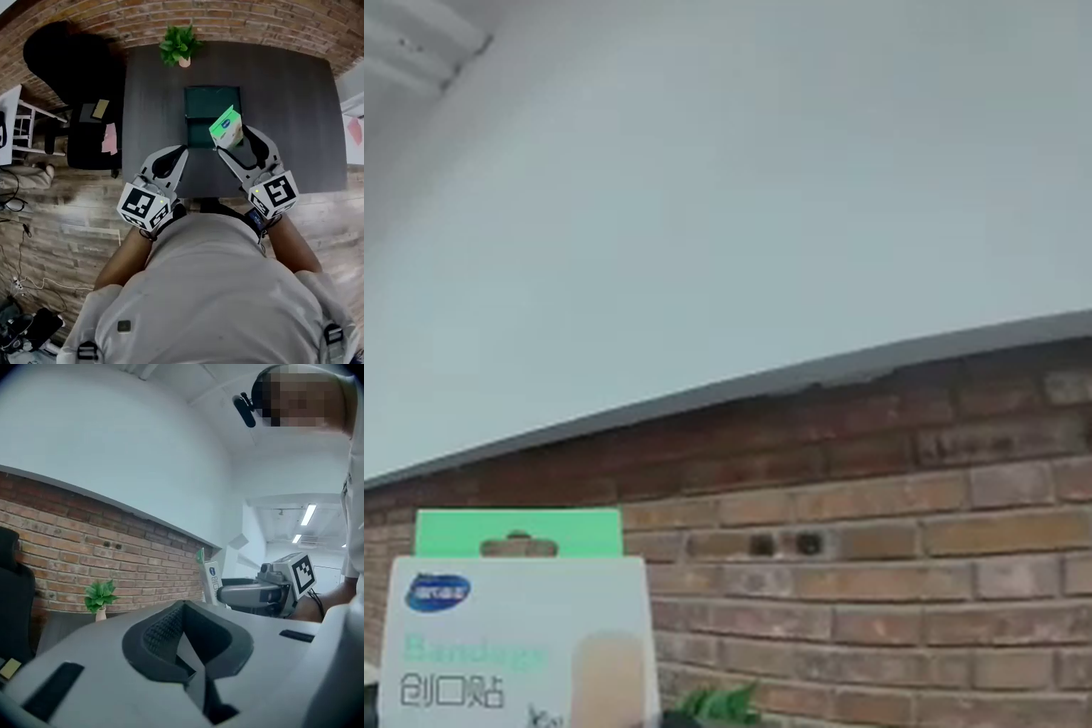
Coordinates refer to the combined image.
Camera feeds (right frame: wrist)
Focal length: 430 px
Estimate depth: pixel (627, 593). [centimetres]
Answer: 9.3 centimetres
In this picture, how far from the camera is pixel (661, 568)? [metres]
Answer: 0.710 metres
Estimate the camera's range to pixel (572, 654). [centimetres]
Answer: 7.8 centimetres
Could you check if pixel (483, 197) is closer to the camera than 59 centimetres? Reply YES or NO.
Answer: NO
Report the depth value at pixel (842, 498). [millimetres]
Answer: 658 millimetres
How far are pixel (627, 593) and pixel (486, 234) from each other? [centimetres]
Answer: 107.7 centimetres
